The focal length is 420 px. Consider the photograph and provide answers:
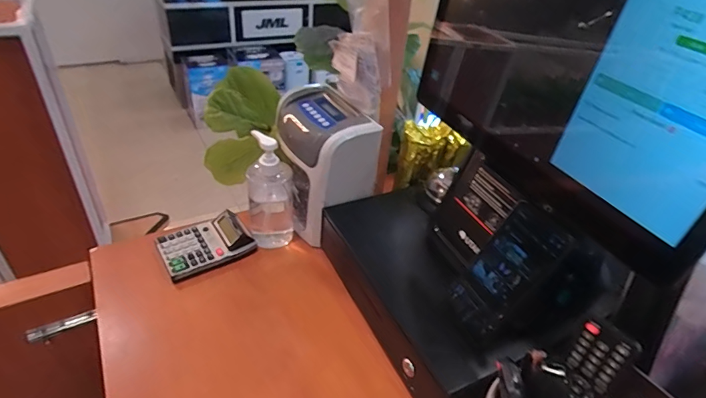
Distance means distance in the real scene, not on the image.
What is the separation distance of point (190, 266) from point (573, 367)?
521 mm

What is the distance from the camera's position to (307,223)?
70.1cm

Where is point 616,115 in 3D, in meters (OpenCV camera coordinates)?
(0.222, -0.070, 0.355)

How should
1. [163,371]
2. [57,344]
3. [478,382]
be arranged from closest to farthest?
[478,382] < [163,371] < [57,344]

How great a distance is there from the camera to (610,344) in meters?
0.375

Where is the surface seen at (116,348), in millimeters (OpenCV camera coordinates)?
(-328, 207, 585)

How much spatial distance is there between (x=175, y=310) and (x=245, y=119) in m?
0.394

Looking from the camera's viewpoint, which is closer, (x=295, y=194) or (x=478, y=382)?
(x=478, y=382)

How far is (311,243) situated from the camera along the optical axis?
713 millimetres

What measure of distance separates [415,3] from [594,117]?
0.798m

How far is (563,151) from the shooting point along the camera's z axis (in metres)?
0.399

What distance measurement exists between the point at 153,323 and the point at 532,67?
2.145m

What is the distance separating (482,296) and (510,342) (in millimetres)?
66

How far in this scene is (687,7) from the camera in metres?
0.293

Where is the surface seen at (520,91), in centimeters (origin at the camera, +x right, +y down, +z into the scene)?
(87.3, -55.9, 220.2)

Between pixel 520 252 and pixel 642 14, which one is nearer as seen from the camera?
pixel 642 14

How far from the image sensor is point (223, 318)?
60.9 cm

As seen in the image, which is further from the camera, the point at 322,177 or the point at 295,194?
the point at 295,194

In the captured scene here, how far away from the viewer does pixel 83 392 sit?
0.693 m

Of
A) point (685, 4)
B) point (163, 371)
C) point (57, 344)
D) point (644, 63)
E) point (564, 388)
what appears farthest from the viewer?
point (57, 344)

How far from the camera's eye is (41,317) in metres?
0.618

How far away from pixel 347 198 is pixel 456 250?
206 mm

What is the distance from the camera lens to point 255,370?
564 mm
